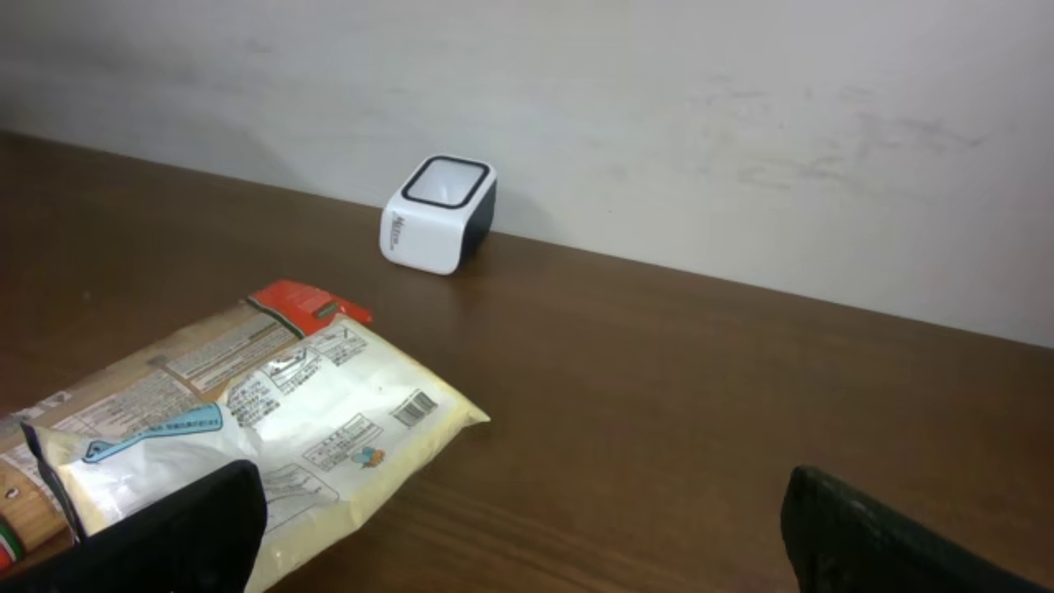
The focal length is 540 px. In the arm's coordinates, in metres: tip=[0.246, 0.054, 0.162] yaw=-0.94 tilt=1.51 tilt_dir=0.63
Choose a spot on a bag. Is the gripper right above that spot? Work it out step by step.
Bag: at (282, 419)
Where the gripper would land: below the image
Error right in the image ≈ -0.118 m
Error up in the image ≈ 0.152 m
Image right, in the arm's axes = (cos(yaw), sin(yaw)) = (cos(-0.94), sin(-0.94)) = (0.590, -0.808)
Image up, in the arm's axes = (-sin(yaw), cos(yaw)) = (0.808, 0.590)
Move = error right * image right + error up * image up = -0.118 * (0.590, -0.808) + 0.152 * (0.808, 0.590) = (0.053, 0.185) m
Target = tip + move = (0.246, 0.054) + (0.053, 0.185) = (0.299, 0.239) m
Distance to move = sqrt(0.053^2 + 0.185^2) = 0.192 m
Lined up (within 0.02 m)? 0.192 >= 0.02, so no
